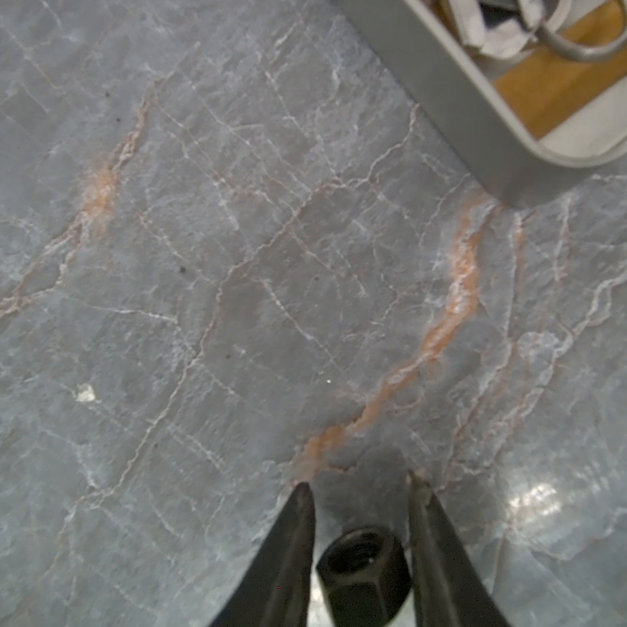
Input: Does the narrow metal tool tray located at (471, 108) have to be shifted right or left in the frame to come in line with the gripper?
Output: Left.
Input: in the frame, does the narrow metal tool tray located at (471, 108) sit left or right of the black hex nut located at (363, 573)?
Output: Right.
Input: Relative to the photo, should the black hex nut located at (363, 573) be pushed down or up so it arrives at the narrow metal tool tray located at (471, 108)?
Output: Up.
